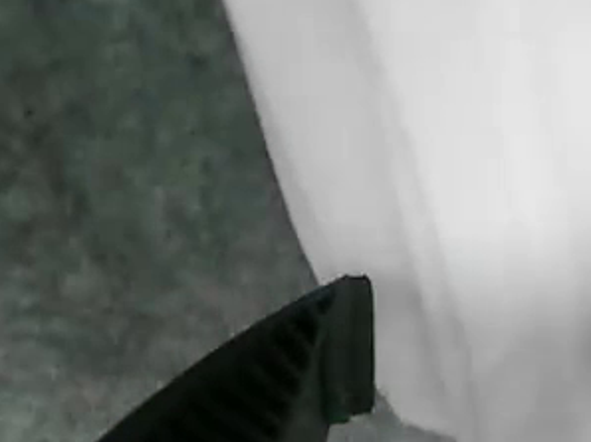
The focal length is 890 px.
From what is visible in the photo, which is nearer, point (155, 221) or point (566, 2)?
point (566, 2)

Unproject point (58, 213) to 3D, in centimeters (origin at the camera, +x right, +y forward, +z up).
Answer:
(-3.3, 13.4, 0.1)

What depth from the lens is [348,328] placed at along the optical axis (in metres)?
0.12

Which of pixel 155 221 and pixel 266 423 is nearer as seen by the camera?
pixel 266 423

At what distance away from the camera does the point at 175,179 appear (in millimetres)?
126

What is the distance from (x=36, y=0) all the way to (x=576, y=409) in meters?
0.10

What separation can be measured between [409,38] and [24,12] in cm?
4.7

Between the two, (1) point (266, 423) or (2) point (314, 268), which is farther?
(2) point (314, 268)

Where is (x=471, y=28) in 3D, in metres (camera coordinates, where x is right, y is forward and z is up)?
(0.021, 0.103, 0.023)

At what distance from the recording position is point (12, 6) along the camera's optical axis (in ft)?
0.38

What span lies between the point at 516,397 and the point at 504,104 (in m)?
0.05

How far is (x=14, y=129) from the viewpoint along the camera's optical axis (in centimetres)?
12.7

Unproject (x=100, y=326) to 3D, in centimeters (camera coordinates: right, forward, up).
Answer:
(-3.0, 14.7, -1.6)

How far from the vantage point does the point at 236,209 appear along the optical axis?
12.7 cm

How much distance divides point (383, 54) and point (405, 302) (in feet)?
0.12

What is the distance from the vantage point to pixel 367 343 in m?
0.13

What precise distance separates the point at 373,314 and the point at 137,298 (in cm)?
3.7

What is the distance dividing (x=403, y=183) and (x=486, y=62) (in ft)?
0.07

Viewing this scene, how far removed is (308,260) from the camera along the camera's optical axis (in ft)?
0.42

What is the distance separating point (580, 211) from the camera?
11.2 cm

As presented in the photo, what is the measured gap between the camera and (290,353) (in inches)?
4.57
